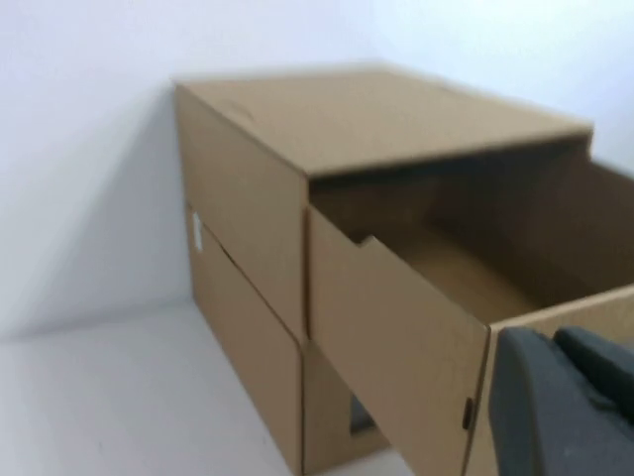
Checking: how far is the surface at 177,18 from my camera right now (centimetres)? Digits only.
49.4
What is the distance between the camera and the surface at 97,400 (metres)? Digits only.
0.484
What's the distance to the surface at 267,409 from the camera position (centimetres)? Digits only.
44.6
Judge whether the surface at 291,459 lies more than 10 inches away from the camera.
yes
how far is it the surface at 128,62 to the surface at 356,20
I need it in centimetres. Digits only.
20.6
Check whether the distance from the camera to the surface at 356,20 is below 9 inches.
no
